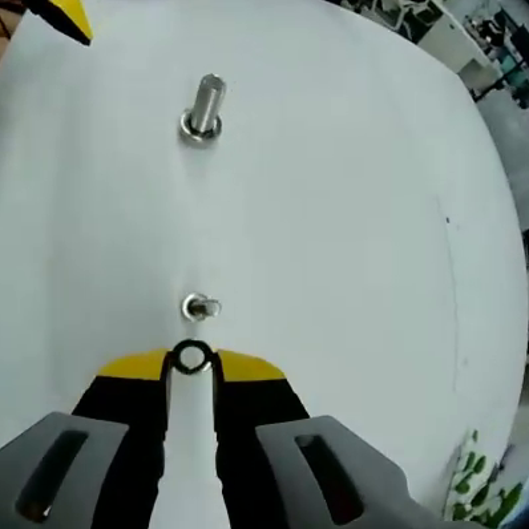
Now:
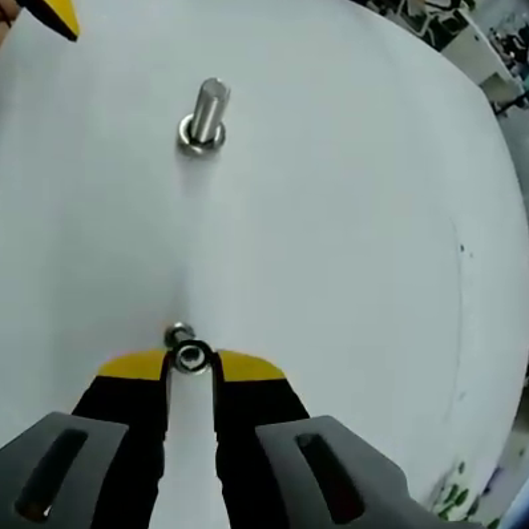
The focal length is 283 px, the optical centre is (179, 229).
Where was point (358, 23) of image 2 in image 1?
[335, 21]
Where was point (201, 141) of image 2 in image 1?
[201, 131]
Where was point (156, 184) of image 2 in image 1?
[162, 172]
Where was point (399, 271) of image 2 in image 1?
[391, 243]
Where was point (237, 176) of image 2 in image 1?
[235, 162]
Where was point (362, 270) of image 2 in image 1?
[355, 242]
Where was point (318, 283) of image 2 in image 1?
[316, 255]
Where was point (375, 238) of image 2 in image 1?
[365, 213]
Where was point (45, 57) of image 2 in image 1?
[50, 64]
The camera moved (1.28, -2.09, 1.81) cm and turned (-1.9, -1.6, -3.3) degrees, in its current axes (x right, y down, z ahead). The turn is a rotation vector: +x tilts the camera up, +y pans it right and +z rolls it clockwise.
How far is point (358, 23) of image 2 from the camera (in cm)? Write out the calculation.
Match in image 1: (335, 21)
Lens distortion: too large to triangulate
Estimated depth ≈ 30.6 cm
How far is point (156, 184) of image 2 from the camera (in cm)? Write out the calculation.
Match in image 1: (162, 172)
Lens distortion: small
With the camera's turn undone = (162, 172) rotated by (1.9, 1.6, 3.3) degrees = (173, 162)
Disparity in y = 162 - 184 = -22 px
Pixels from centre = 162 - 229 = -67 px
Depth = (focal length · move down - pixels from centre · move ahead) / disparity = (283 · (-2.09) - (-67) · 1.81) / (-22) = (-591.47 - (-121.27)) / (-22) = -470.2 / (-22) = 21.4 cm
